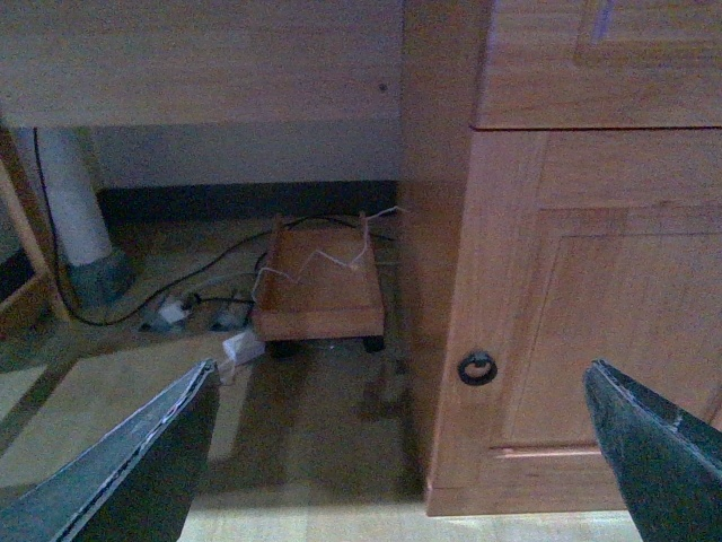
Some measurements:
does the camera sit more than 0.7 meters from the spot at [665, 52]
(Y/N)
N.
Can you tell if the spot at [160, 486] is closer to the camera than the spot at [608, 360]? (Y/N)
Y.
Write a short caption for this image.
Gripper facing a wooden cabinet beside a desk
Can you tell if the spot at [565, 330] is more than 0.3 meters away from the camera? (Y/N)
Y.
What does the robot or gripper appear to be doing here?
It seems to be approaching a wooden cabinet, perhaps to open its door by the ring handle.
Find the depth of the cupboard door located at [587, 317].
0.430 meters.
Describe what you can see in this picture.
Two gripper fingers point towards a wooden cabinet with a dark ring handle, next to an open space under a desk where cables, plugs and a low wooden tray on wheels sit on the floor.
